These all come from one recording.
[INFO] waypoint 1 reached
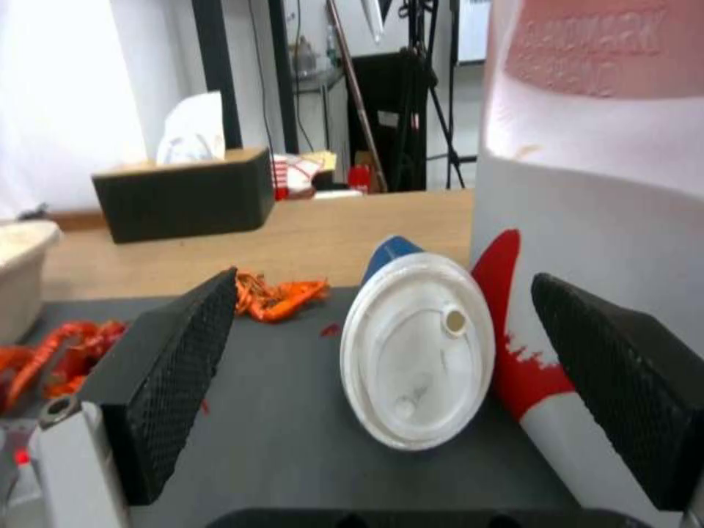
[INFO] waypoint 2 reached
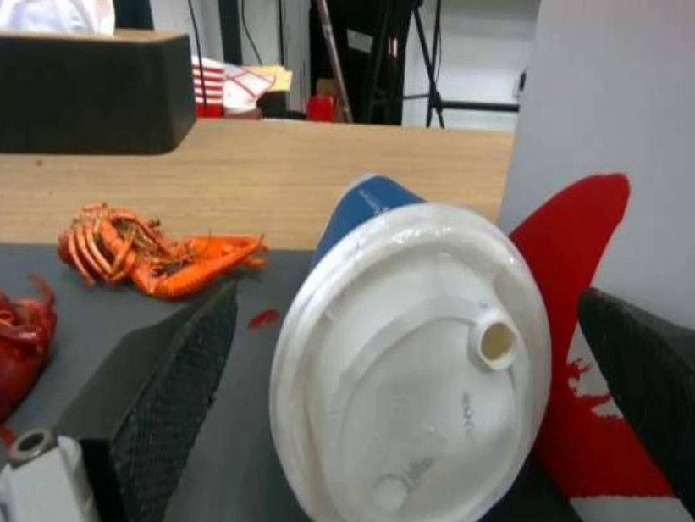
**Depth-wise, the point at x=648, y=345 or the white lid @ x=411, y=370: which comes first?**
The point at x=648, y=345

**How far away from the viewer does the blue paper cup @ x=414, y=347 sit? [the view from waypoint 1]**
21 cm

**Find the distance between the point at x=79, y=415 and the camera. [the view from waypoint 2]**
8 cm

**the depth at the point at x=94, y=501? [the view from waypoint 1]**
6 cm

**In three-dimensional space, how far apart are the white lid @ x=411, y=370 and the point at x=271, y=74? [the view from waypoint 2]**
104 cm

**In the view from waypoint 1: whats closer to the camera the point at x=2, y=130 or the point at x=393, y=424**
The point at x=393, y=424

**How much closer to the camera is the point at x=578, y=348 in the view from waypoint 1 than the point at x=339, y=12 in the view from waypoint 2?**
229 cm

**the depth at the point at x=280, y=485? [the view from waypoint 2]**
16 cm

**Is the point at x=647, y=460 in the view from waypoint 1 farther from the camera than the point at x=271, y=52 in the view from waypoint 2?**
No

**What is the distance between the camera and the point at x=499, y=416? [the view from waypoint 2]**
12 cm

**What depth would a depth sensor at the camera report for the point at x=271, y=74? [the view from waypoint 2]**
106 cm

